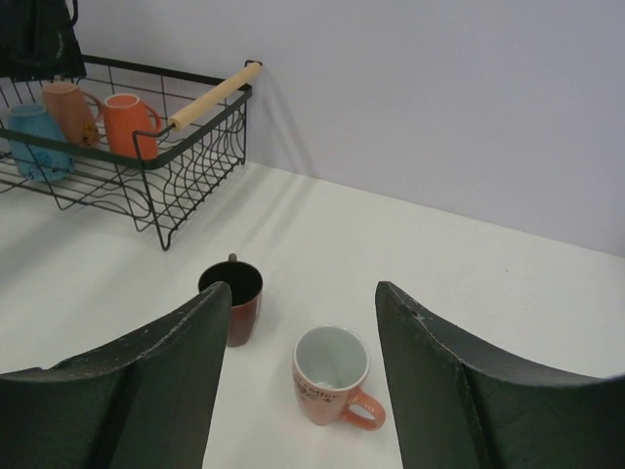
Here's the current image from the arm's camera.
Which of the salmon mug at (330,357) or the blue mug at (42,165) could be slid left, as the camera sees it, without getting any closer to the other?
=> The blue mug.
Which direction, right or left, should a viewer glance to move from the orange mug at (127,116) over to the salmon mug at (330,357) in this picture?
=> Right.
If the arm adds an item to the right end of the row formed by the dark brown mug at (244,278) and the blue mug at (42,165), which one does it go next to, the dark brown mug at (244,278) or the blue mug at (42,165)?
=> The dark brown mug.
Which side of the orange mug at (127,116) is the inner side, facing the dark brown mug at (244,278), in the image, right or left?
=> Right.
